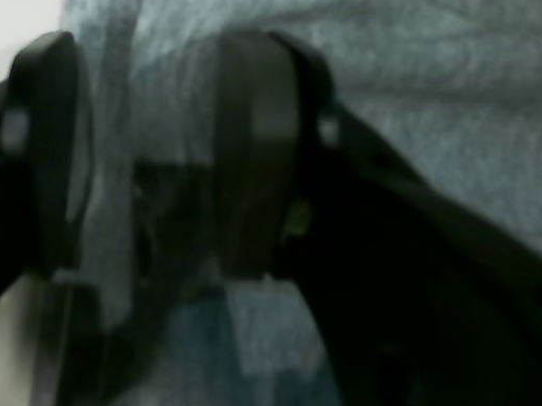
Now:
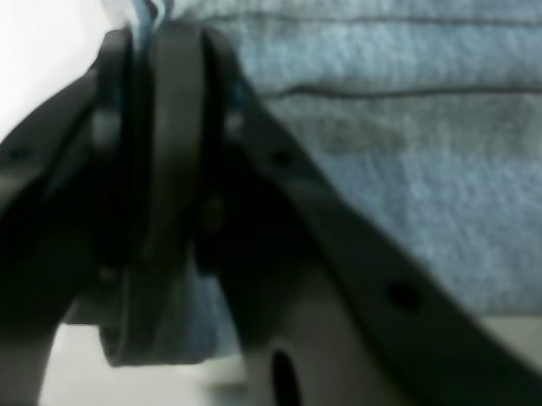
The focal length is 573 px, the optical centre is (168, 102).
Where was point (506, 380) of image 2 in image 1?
on the gripper
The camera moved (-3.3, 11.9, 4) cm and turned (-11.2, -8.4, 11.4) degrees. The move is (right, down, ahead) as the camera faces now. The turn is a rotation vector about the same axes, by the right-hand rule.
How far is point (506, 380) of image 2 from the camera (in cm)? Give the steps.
Match in image 1: it moves with the camera, so can't triangulate
Depth ≈ 5.4 cm
